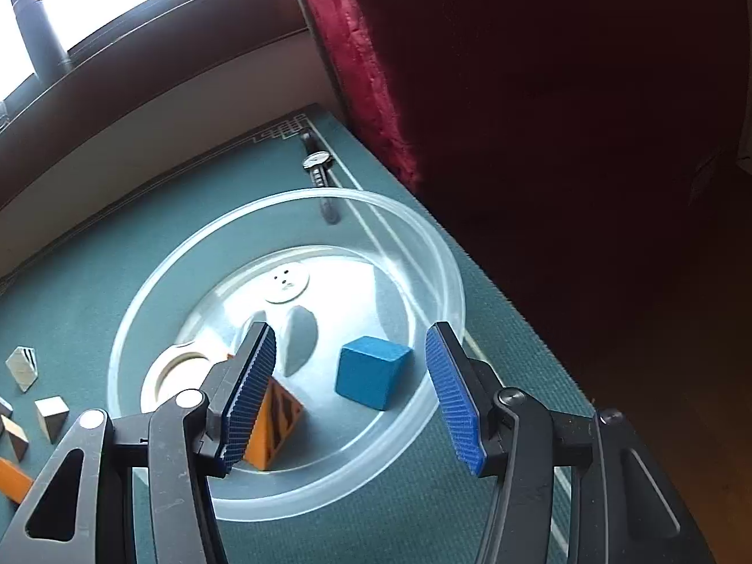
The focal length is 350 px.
- measured depth of the wristwatch @ x=317, y=164: 0.35 meters.
- width (the blue cube @ x=371, y=371): 0.03 meters.
- dist the wristwatch @ x=317, y=164 to the orange block @ x=274, y=431: 0.26 meters.
